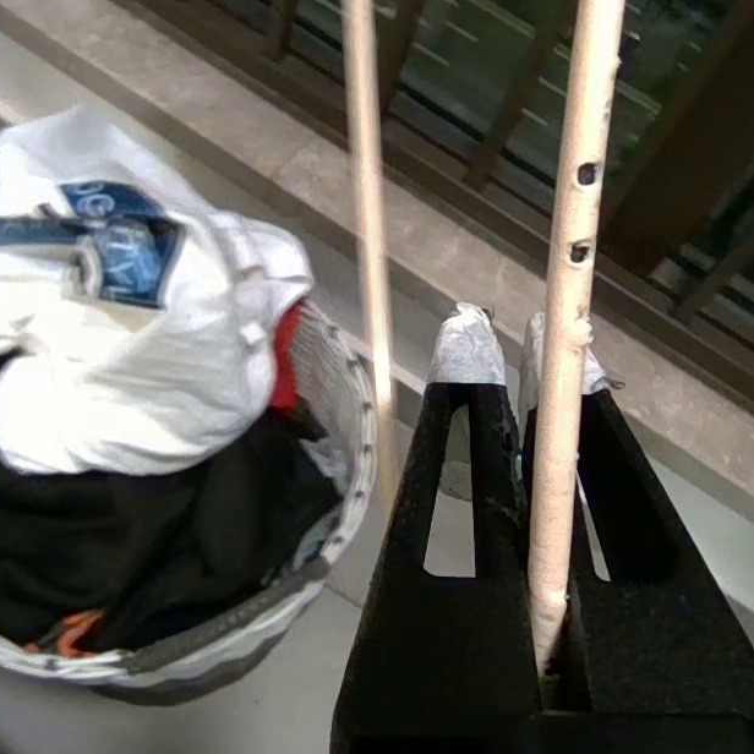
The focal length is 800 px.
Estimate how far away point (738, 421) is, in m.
0.808
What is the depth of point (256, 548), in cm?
53.9
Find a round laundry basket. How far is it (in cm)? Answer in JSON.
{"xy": [197, 657], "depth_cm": 48.6}
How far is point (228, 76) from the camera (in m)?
0.841
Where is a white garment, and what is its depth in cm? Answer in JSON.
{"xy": [131, 391], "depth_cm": 51.1}
